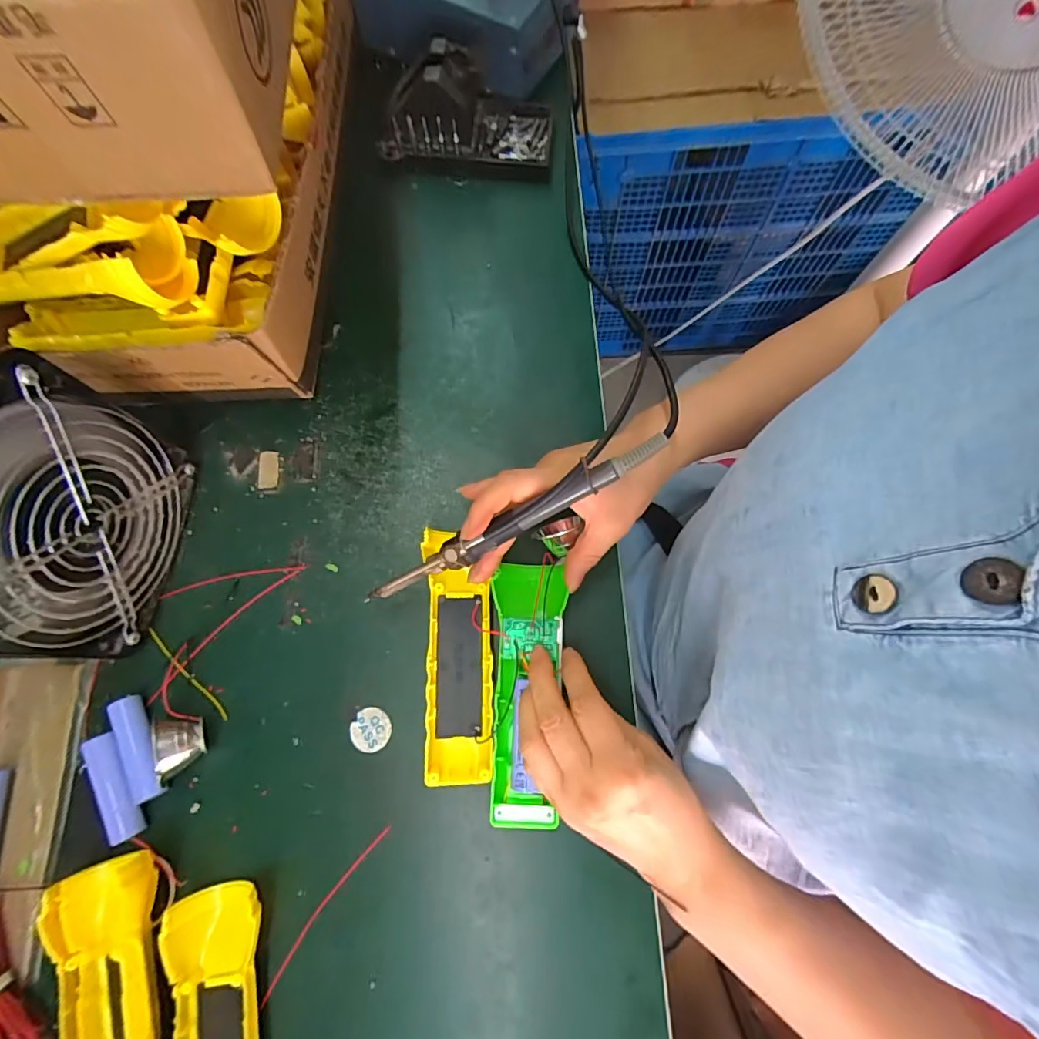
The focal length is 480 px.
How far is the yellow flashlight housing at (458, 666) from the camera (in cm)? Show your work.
Opposite edges: (462, 569), (457, 786)
Real size across the line of sight ≈ 14.5 cm
Size in pixels = √((462 - 457)² + (786 - 569)²) = 217 px
Distance from the camera = focal length · real size / size in pixels = 480 · 14.5 / 217 = 32.1 cm
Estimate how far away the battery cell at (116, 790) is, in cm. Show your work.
Opposite edges: (95, 737), (129, 840)
Real size across the line of sight ≈ 6.9 cm
Size in pixels = √((129 - 95)² + (840 - 737)²) = 108 px
Distance from the camera = focal length · real size / size in pixels = 480 · 6.9 / 108 = 30.7 cm
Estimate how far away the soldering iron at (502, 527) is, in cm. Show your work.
Opposite edges: (381, 598), (664, 434)
Real size across the line of sight ≈ 18.9 cm
Size in pixels = √((664 - 381)² + (598 - 434)²) = 327 px
Distance from the camera = focal length · real size / size in pixels = 480 · 18.9 / 327 = 27.7 cm
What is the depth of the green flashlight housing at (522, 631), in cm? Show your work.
Opposite edges: (528, 564), (528, 828)
Real size across the line of sight ≈ 17.2 cm
Size in pixels = 828 - 564 = 264 px
Distance from the camera = focal length · real size / size in pixels = 480 · 17.2 / 264 = 31.3 cm
